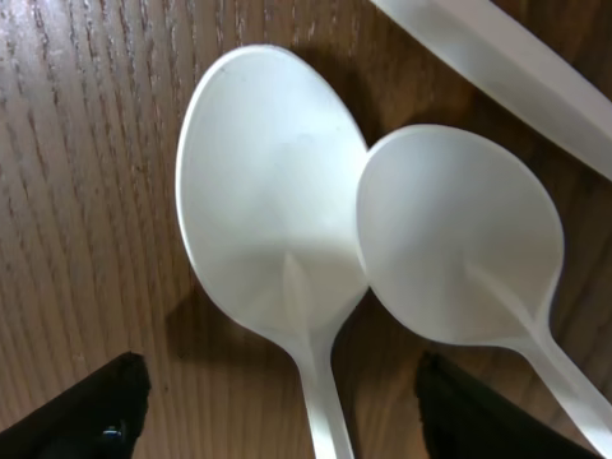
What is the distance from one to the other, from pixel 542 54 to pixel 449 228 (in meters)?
0.037

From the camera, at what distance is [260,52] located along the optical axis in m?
0.072

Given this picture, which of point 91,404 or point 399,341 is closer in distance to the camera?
point 91,404

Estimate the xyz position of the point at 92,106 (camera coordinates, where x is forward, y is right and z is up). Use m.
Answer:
(0.074, -0.040, 0.023)

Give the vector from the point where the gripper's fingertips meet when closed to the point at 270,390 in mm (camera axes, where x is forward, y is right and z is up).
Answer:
(18, -2, -10)

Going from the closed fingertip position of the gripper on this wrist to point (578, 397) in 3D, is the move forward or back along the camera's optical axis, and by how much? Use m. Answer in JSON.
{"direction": "forward", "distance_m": 0.029}

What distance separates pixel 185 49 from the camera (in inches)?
2.80

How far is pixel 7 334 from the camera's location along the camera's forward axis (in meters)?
0.096

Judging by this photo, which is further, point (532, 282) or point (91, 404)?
point (532, 282)

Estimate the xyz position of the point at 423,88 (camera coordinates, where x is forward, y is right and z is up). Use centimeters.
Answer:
(7.8, 2.2, 2.6)

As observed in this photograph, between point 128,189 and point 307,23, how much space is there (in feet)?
0.154

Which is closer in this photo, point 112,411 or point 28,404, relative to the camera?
point 112,411

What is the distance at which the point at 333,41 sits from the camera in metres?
0.073

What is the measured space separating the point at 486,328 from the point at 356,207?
0.169ft

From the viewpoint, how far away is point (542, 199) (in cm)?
9.2

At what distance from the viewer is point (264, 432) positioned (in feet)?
0.397

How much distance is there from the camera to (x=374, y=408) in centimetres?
12.0

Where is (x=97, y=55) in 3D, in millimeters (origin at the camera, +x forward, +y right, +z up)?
(71, -37, 31)

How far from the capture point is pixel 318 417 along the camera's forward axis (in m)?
0.119

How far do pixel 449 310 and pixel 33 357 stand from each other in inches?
4.16

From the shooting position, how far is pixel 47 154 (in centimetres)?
7.7

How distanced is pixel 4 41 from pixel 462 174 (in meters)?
0.089

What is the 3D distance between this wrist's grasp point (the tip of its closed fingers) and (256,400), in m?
0.025

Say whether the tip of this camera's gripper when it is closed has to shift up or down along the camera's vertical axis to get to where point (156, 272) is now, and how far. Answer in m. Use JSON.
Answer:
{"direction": "up", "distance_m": 0.024}
